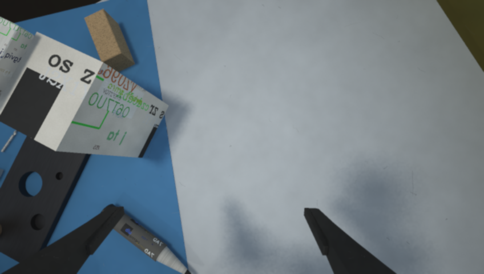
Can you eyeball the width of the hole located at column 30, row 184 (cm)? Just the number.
2.8
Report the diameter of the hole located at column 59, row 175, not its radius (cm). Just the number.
0.9
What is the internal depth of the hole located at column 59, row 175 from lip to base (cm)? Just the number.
0.5
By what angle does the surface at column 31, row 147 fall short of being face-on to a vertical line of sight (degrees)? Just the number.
0
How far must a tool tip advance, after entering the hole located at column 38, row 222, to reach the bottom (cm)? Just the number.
0.5
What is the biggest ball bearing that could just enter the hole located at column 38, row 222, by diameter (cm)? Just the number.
1.7
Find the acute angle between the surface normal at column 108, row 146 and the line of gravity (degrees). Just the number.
90
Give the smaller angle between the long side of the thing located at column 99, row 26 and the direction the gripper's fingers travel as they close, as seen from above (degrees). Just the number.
65
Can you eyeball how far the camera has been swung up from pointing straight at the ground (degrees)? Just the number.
8
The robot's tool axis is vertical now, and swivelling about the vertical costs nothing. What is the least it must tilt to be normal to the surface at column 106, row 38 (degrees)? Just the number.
0
